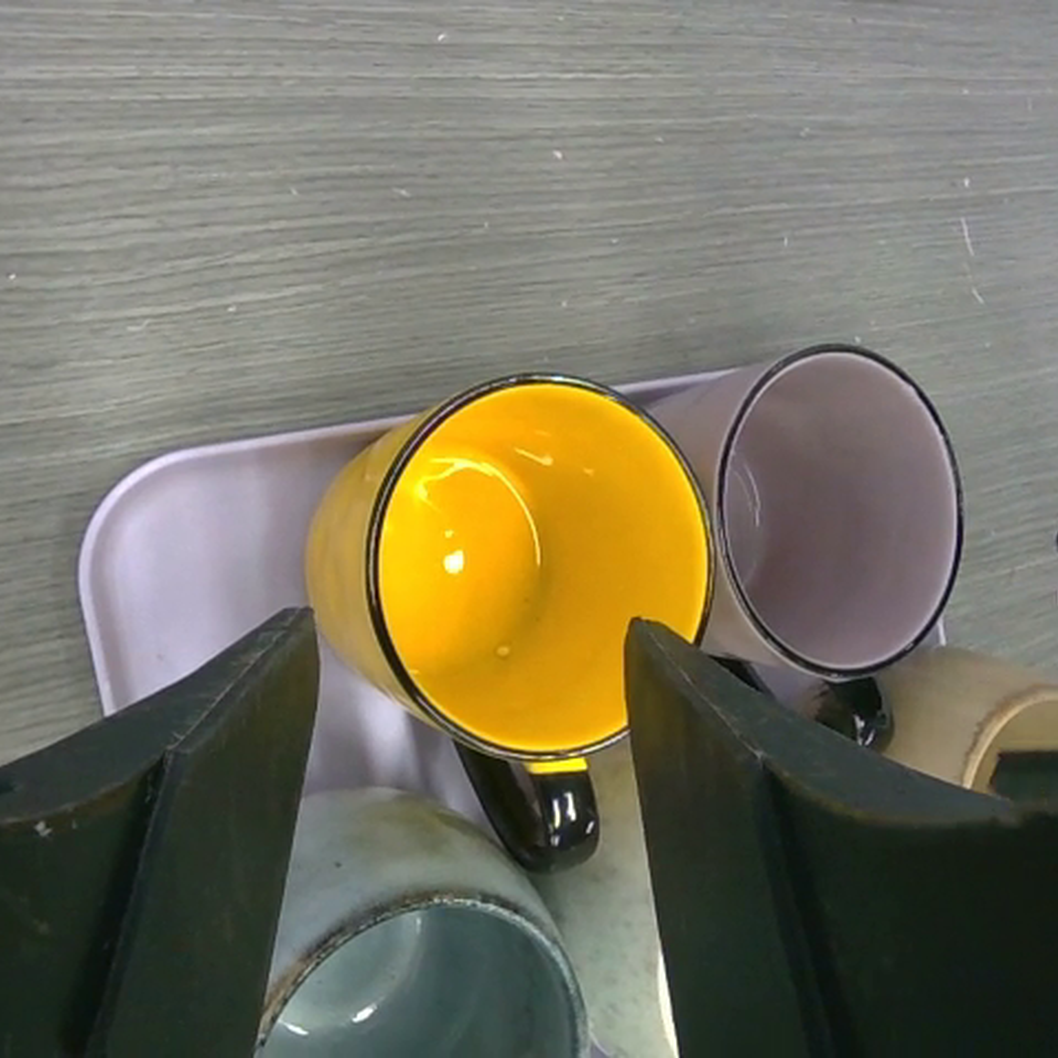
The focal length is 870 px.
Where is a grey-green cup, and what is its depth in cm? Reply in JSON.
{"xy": [419, 946], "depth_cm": 24.2}
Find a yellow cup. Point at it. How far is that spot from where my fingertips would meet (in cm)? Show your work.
Where the fingertips would meet: at (468, 631), depth ≈ 14.9 cm
Yellow cup: at (492, 545), depth ≈ 27.3 cm
Forward = object depth - fingertip depth = 27.3 - 14.9 = 12.4 cm
Right of the fingertips ≈ 0.6 cm
Down from the fingertips ≈ -1.3 cm
Distance = √(forward² + right² + down²) = √(12.4² + 0.6² + (-1.3)²) = 12.5 cm
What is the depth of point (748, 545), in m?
0.32
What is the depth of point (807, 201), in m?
0.34
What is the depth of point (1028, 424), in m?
0.39
